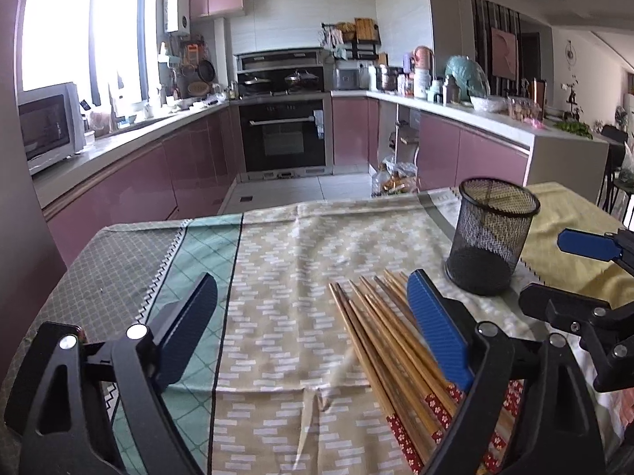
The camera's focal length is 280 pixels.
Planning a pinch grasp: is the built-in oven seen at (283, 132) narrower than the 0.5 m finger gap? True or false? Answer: False
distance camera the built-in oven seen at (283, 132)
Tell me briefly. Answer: 2.43 m.
